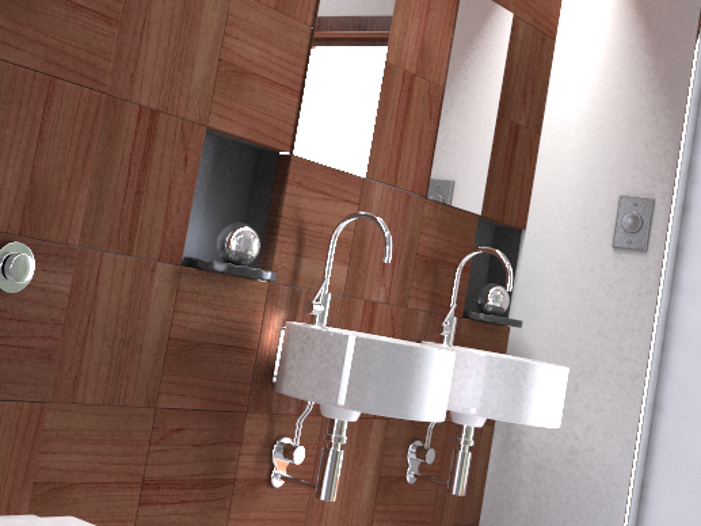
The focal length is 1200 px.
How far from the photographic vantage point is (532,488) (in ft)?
3.69

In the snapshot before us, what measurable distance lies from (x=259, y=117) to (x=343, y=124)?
12 cm

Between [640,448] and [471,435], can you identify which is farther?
[471,435]

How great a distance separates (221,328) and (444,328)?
288 mm

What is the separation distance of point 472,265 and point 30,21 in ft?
2.60

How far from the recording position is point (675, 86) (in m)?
1.09

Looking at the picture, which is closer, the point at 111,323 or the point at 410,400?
the point at 410,400

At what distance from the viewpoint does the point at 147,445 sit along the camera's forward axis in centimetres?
140

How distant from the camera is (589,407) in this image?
1.10 metres

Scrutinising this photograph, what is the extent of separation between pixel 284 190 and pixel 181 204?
0.16 m

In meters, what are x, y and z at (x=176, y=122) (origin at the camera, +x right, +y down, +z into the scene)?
(-0.21, -0.17, 1.44)

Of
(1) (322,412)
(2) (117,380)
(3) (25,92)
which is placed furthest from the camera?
(3) (25,92)

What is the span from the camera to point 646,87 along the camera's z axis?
1.11 m

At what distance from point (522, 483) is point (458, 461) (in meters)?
0.07

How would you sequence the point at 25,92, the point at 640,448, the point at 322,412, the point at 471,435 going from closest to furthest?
the point at 640,448 → the point at 471,435 → the point at 322,412 → the point at 25,92

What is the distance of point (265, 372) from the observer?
132 centimetres

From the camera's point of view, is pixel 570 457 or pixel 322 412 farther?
pixel 322 412

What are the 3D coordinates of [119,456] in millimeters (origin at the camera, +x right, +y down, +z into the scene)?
(-273, 229, 1424)

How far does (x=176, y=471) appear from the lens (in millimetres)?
1370

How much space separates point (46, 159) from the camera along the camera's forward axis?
1571 mm

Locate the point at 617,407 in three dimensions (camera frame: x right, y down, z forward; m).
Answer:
(0.23, 0.13, 1.09)

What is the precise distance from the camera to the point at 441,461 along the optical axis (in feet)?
3.87

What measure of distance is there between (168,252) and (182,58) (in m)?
0.24
